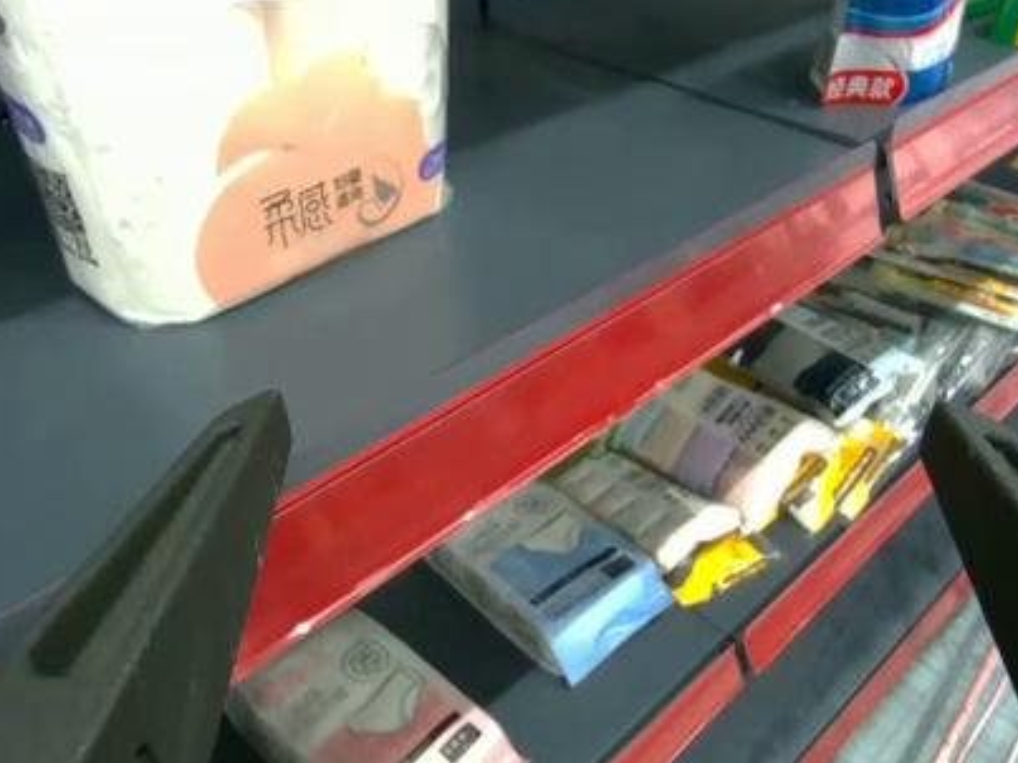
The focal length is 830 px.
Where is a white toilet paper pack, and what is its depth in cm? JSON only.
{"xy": [228, 117], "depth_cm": 27.2}
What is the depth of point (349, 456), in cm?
26.1
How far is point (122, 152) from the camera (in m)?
0.261
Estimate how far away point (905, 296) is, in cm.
101.2
